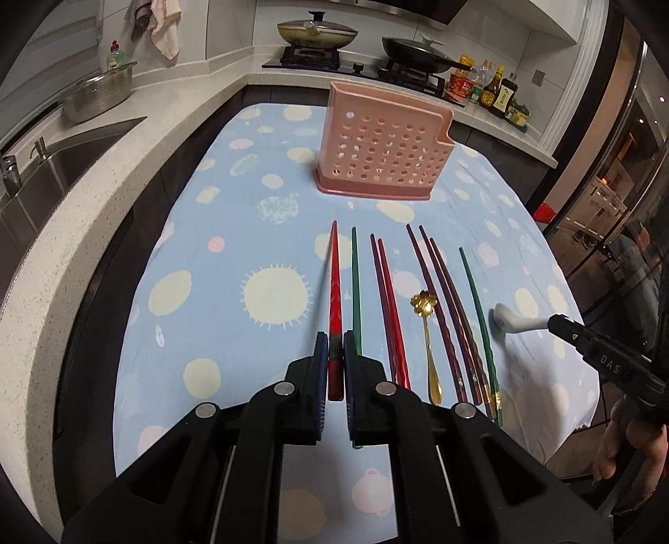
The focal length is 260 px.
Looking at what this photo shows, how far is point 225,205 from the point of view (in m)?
0.292

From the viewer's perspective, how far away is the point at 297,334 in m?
0.221

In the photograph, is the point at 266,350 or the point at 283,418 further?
the point at 266,350

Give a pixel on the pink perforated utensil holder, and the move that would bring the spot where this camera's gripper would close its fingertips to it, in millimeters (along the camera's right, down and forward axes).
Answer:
[383,151], offset (61, -188, 168)

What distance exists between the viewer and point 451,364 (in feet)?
0.738

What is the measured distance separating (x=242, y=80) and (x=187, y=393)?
764mm

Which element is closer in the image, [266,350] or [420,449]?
[420,449]

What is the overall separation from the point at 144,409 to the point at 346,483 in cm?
17.5

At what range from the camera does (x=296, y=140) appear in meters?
0.417

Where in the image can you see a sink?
(46, 176)

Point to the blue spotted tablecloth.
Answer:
(218,260)

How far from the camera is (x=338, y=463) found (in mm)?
159

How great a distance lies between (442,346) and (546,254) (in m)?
0.368

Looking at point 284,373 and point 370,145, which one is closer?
point 284,373

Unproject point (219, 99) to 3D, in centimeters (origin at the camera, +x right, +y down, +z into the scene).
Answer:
(-26.4, -39.4, 44.7)

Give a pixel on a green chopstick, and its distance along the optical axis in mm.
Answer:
(356, 285), 262 mm

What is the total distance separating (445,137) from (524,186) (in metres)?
0.964

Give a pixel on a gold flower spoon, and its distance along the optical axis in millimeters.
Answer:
(427, 331), 246 millimeters

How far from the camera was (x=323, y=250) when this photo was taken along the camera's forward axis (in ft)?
0.922

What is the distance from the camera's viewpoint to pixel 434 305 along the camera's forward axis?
0.862ft

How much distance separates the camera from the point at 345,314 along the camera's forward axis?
0.241 meters

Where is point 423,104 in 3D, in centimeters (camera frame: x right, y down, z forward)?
(12.7, -24.0, 29.8)

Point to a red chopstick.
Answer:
(335, 285)
